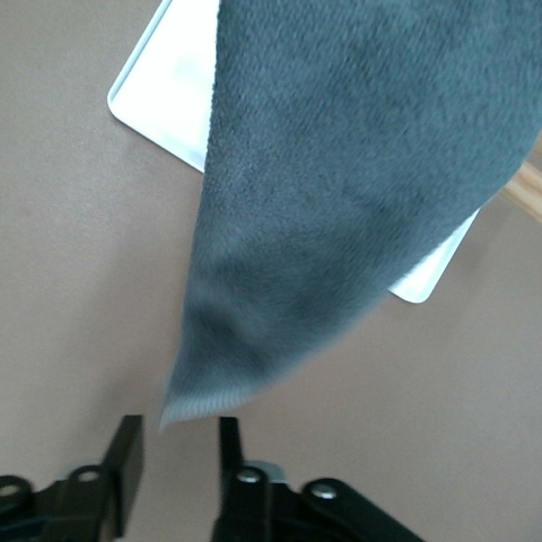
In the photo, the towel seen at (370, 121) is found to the right of the gripper.
